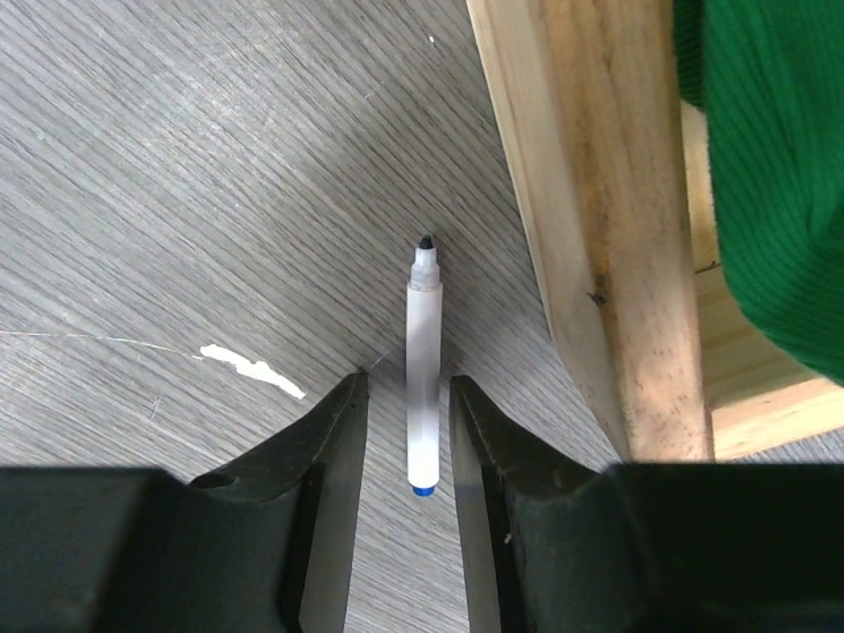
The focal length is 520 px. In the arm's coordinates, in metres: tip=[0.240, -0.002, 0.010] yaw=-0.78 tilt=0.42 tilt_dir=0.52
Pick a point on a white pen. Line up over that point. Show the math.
White pen: at (423, 289)
Going straight down, the gripper lands at: (407, 384)
Gap right in the image ≈ 0.004 m
Gap up in the image ≈ 0.032 m
Image right, in the arm's axes = (cos(yaw), sin(yaw)) = (cos(-0.78), sin(-0.78)) = (0.711, -0.703)
Image up, in the arm's axes = (-sin(yaw), cos(yaw)) = (0.703, 0.711)
Move = gap right · image right + gap up · image up = 0.004 · (0.711, -0.703) + 0.032 · (0.703, 0.711) = (0.025, 0.020) m
Target = tip + move = (0.240, -0.002) + (0.025, 0.020) = (0.265, 0.018) m
Distance to move = √(0.025² + 0.020²) = 0.032 m
Already lined up (within 0.02 m)? 0.032 ≥ 0.02, so no
